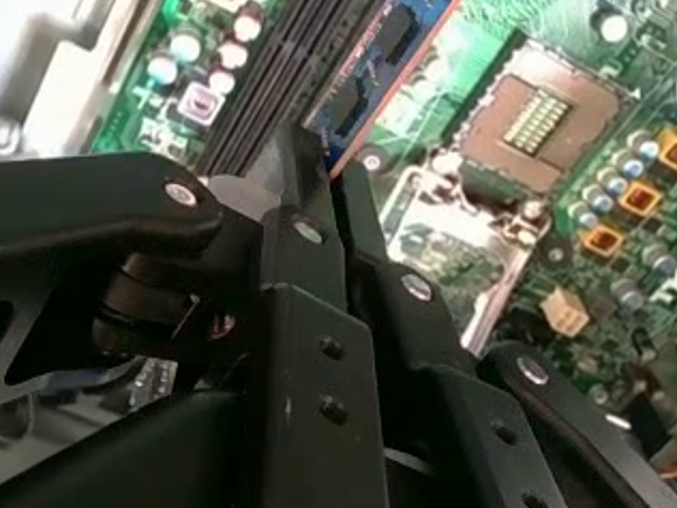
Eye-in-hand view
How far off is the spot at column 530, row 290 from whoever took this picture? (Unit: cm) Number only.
30.4

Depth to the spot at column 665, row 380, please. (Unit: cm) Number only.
32.8

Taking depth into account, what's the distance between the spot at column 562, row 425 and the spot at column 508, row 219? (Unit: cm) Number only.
17.4

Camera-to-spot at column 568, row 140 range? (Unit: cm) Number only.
26.9

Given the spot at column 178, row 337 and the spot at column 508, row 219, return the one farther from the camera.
spot at column 508, row 219

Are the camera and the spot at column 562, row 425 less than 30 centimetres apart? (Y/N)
Y

